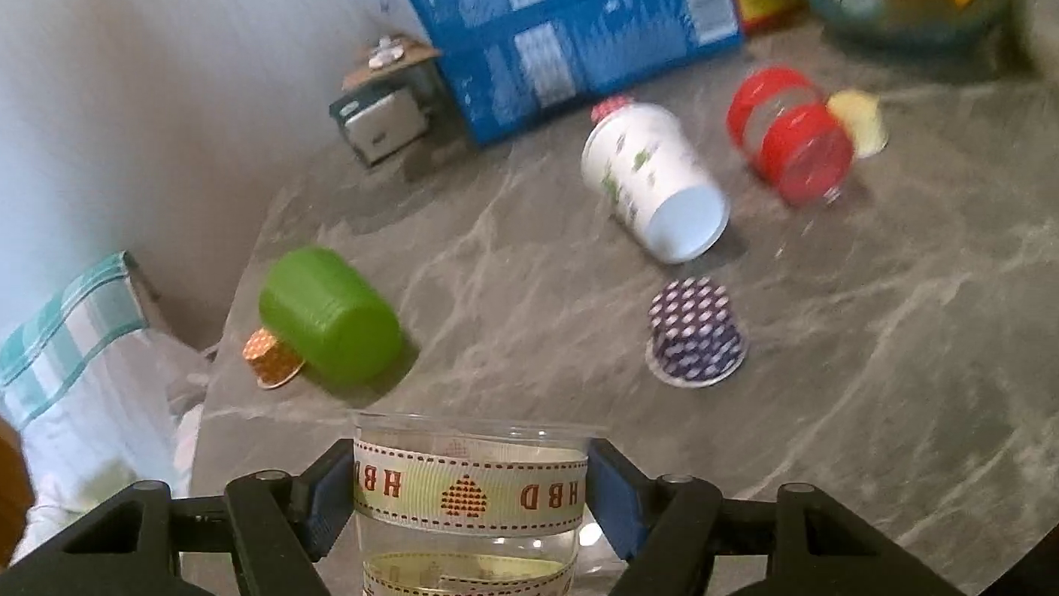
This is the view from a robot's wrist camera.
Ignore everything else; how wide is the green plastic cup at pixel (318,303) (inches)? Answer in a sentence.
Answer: To grasp the green plastic cup at pixel (318,303), the gripper must open about 2.4 inches.
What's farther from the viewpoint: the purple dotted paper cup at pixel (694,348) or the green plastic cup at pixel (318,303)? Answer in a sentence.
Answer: When the purple dotted paper cup at pixel (694,348) and the green plastic cup at pixel (318,303) are compared by camera distance, the farther is the green plastic cup.
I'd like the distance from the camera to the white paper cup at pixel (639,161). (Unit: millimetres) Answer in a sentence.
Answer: Looking through the camera, the white paper cup at pixel (639,161) is about 290 millimetres away.
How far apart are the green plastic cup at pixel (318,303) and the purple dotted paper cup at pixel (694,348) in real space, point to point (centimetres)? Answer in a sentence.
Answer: The 3D distance between the green plastic cup at pixel (318,303) and the purple dotted paper cup at pixel (694,348) comes to 21.0 centimetres.
